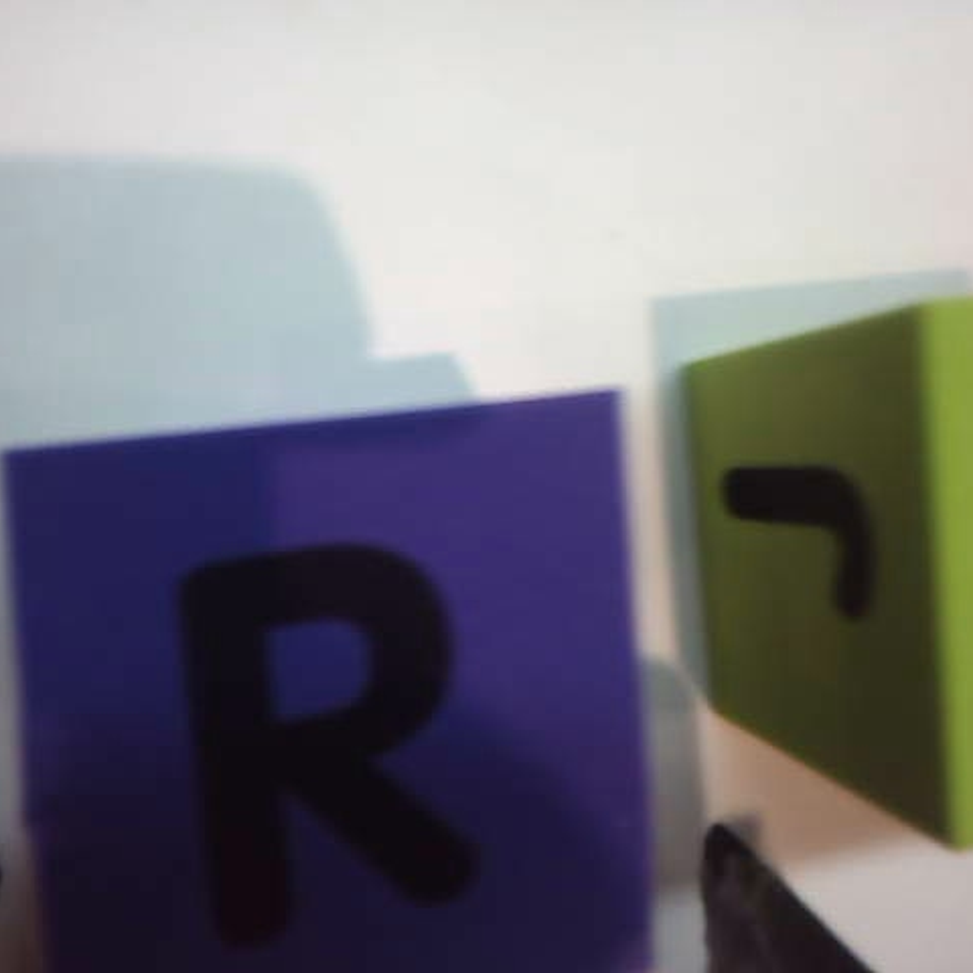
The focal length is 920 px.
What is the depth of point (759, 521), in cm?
11.5
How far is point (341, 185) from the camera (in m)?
0.12
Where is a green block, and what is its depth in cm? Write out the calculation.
Position in the image: (882, 455)
Endpoints: (875, 317), (875, 799)
Size in pixels = 799 - 317 = 482 px
True size: about 4.9 cm
Distance = focal length * true size / size in pixels = 920 * 4.9 / 482 = 9.4 cm
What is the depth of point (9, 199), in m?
0.12
